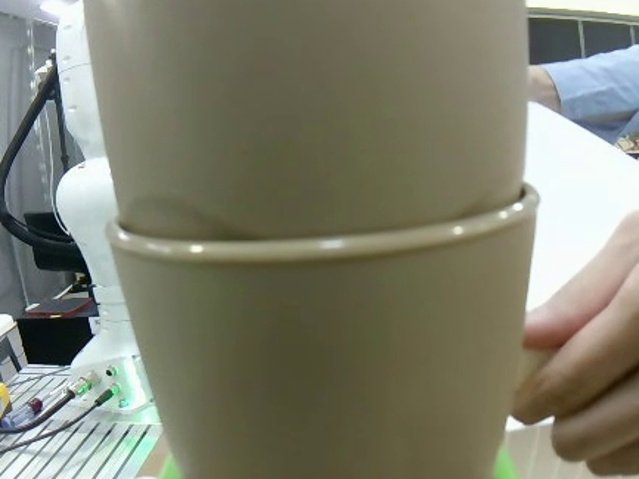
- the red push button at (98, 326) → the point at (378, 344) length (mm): Not in this picture
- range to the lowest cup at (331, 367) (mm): 66
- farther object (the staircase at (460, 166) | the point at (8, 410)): Not visible
